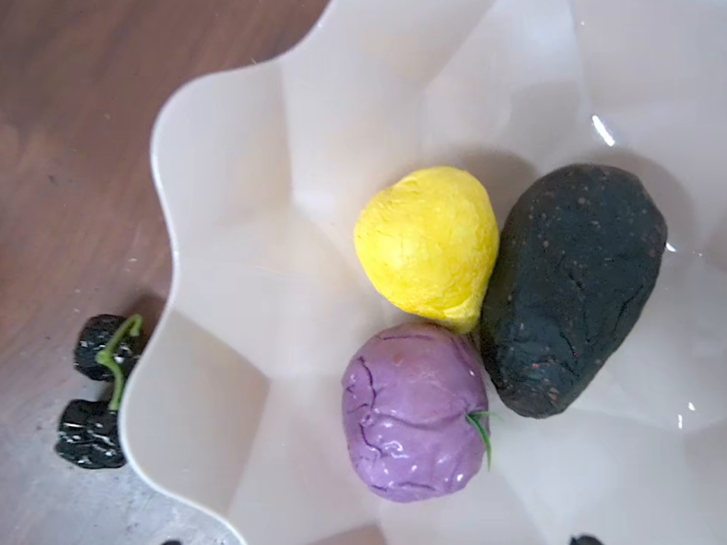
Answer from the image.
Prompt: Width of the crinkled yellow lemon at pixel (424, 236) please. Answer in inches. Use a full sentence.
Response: The estimated width of the crinkled yellow lemon at pixel (424, 236) is 2 in.

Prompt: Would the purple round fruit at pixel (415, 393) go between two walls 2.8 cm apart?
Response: no

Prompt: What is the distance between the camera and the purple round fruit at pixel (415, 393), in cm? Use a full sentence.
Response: The purple round fruit at pixel (415, 393) has a depth from the camera of 17 cm.

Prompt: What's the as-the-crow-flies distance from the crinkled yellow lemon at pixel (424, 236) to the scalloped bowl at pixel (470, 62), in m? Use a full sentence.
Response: The segment joining the crinkled yellow lemon at pixel (424, 236) and the scalloped bowl at pixel (470, 62) has a length of 0.07 m.

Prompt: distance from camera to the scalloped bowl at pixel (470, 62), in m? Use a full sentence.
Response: The range from the camera to the scalloped bowl at pixel (470, 62) is 0.20 m.

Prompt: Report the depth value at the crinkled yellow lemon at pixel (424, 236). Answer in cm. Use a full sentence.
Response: Seen from the camera, the crinkled yellow lemon at pixel (424, 236) lies at a depth of 18 cm.

